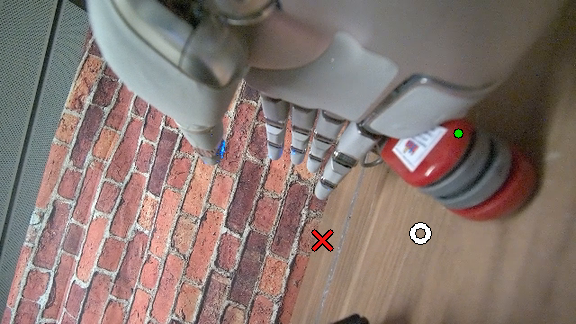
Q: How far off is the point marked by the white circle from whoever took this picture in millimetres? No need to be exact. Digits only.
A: 113
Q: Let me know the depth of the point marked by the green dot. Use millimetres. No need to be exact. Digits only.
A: 67
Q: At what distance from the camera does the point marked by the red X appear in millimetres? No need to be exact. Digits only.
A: 407
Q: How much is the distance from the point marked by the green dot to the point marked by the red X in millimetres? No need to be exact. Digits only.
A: 379
